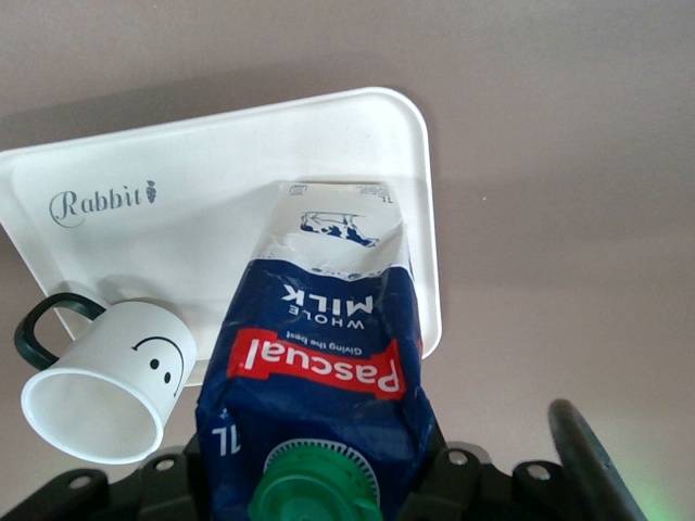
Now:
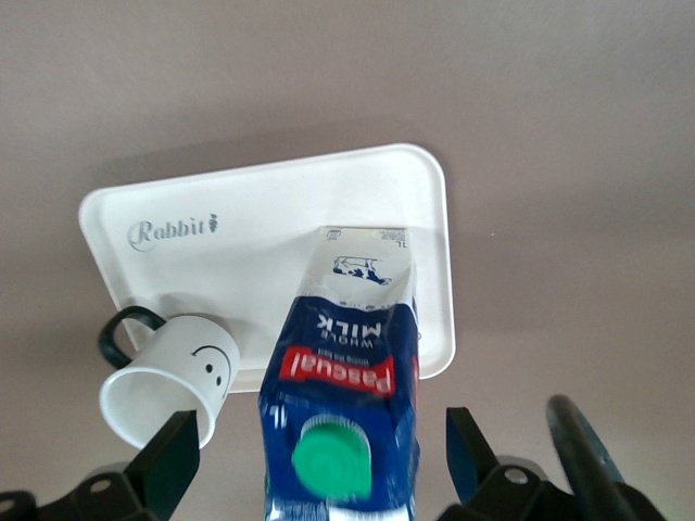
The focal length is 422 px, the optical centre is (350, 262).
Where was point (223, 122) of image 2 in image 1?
[151, 63]
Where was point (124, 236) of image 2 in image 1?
[44, 209]
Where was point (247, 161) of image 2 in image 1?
[186, 113]
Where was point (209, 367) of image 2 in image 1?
[154, 362]
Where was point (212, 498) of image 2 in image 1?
hidden
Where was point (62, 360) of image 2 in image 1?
out of view
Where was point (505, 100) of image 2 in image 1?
[500, 29]
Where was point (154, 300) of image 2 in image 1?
[91, 284]
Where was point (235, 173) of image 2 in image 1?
[172, 128]
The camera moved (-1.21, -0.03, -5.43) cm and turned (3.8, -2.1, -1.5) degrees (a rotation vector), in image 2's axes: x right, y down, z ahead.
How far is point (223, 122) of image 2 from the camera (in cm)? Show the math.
Match in image 1: (151, 63)
Lens distortion: small
Without the rotation = (151, 63) rotated by (-3.8, 2.1, 1.5) degrees = (180, 94)
Parallax in x = 180 - 223 = -43 px
Pixels from centre = 180 - 350 = -170 px
Depth = (focal length · move right - pixels from centre · move ahead) / parallax = (422 · (-1.21) - (-170) · (-5.43)) / (-43) = (-510.62 - 923.1) / (-43) = -1433.72 / (-43) = 33.3 cm
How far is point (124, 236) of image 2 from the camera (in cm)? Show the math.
Match in image 1: (44, 209)
Lens distortion: small
Without the rotation = (44, 209) rotated by (-3.8, 2.1, 1.5) degrees = (70, 231)
Parallax in x = 70 - 124 = -54 px
Pixels from centre = 70 - 350 = -280 px
Depth = (focal length · move right - pixels from centre · move ahead) / parallax = (422 · (-1.21) - (-280) · (-5.43)) / (-54) = (-510.62 - 1520.4) / (-54) = -2031.02 / (-54) = 37.6 cm
